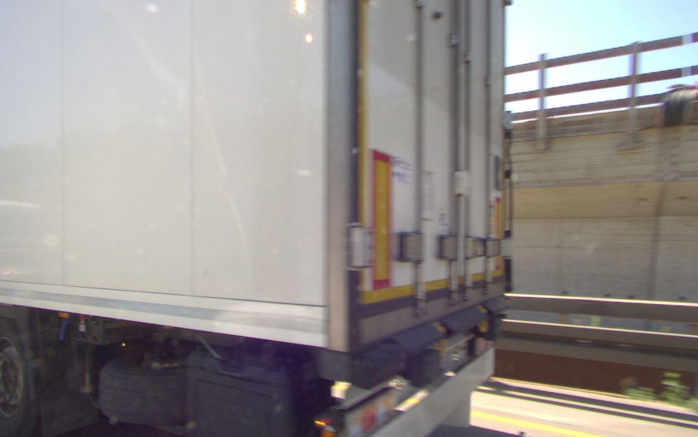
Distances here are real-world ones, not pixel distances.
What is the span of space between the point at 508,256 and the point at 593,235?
7329 mm

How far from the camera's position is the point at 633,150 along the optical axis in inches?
302

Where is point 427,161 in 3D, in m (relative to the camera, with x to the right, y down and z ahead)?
(0.29, -0.20, 1.67)

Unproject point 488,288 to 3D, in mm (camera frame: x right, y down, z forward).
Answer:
(754, 365, 2442)

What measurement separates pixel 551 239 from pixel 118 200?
875 cm

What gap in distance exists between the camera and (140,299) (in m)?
2.32

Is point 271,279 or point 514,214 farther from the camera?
point 514,214

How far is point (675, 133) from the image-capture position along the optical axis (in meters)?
7.54

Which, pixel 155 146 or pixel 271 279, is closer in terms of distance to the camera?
pixel 271 279

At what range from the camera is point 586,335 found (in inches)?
353

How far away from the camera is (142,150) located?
2392 mm

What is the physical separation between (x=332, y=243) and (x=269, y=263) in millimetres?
398

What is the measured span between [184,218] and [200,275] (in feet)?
0.98

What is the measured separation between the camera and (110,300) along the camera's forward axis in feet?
7.85

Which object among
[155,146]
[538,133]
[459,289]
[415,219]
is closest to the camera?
[415,219]

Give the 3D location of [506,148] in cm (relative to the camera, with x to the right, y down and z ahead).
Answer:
(96, -40, 278)

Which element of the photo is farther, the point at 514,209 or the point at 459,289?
the point at 514,209

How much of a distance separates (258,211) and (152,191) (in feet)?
2.42

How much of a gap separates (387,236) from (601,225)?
8860 millimetres

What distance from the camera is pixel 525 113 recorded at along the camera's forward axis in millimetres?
3334

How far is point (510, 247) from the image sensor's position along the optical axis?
271 centimetres

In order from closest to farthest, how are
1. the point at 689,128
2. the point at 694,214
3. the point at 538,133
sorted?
1. the point at 538,133
2. the point at 689,128
3. the point at 694,214

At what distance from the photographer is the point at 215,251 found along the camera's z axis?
2.10 m
